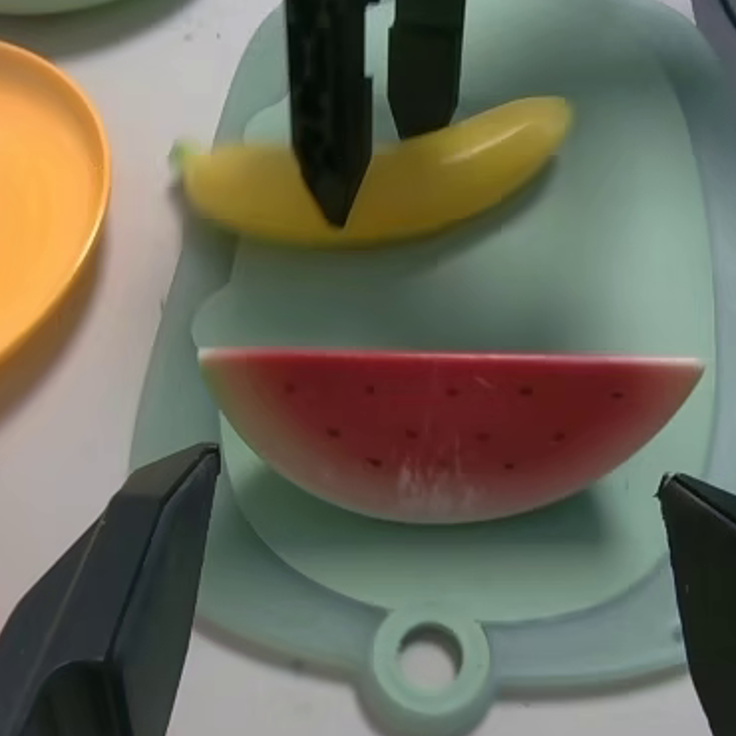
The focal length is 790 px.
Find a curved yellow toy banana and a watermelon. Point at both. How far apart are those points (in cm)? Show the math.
Curved yellow toy banana: at (428, 182), depth ≈ 29.2 cm
Watermelon: at (398, 436), depth ≈ 20.7 cm
Difference across the image ≈ 9.7 cm
Depth difference = 29.2 − 20.7 = 8.5 cm
Distance = √(difference across the image² + depth difference²) = √(9.7² + 8.5²) = 12.9 cm
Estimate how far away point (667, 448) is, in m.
0.262
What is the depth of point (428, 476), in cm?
21.8
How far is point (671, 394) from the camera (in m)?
0.196
